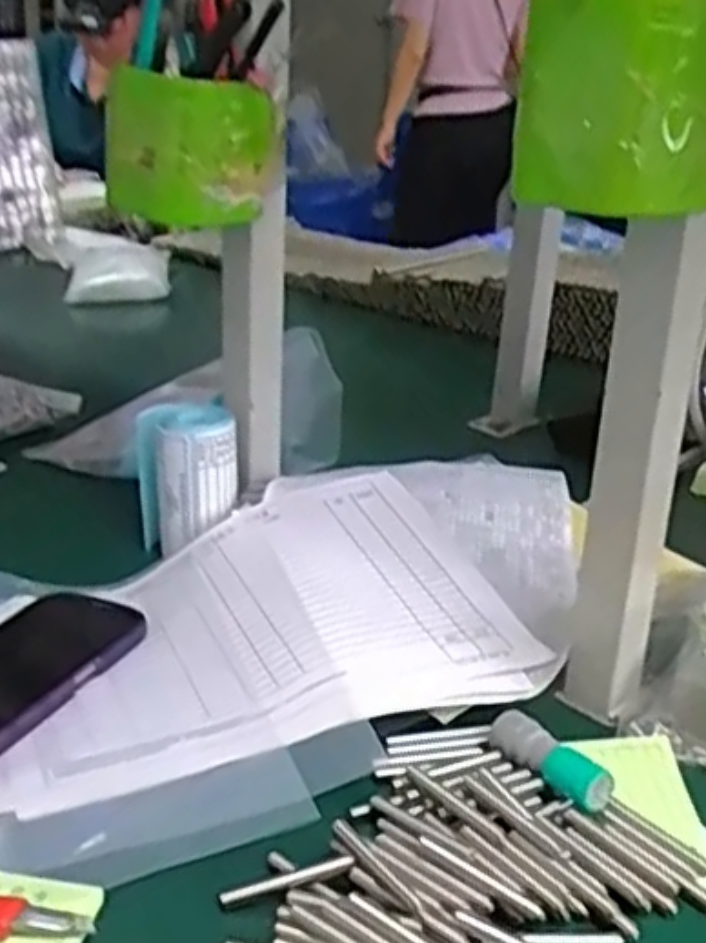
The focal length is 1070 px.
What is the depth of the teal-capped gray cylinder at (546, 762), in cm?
52.6
